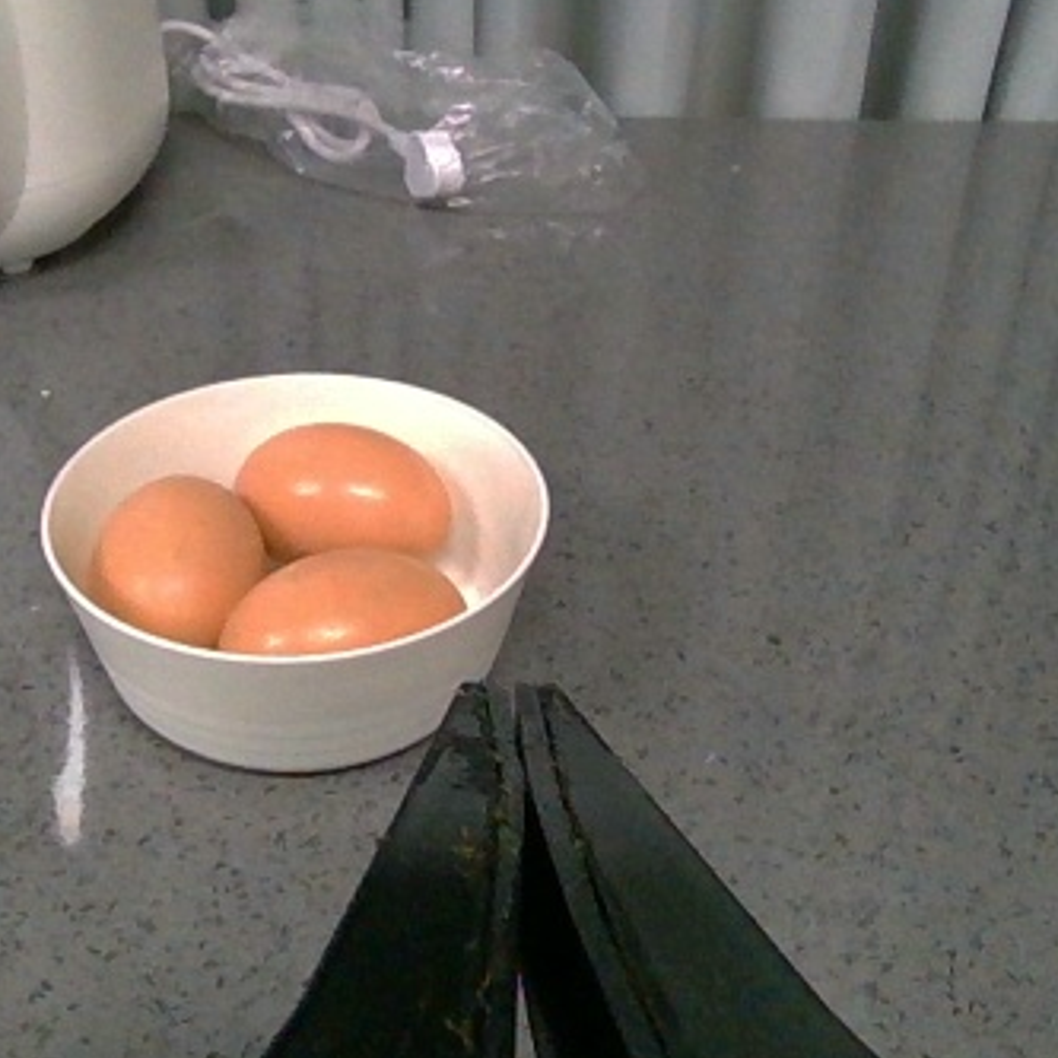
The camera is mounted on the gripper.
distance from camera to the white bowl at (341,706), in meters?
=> 0.267 meters
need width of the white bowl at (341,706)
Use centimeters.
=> 11.1 centimeters
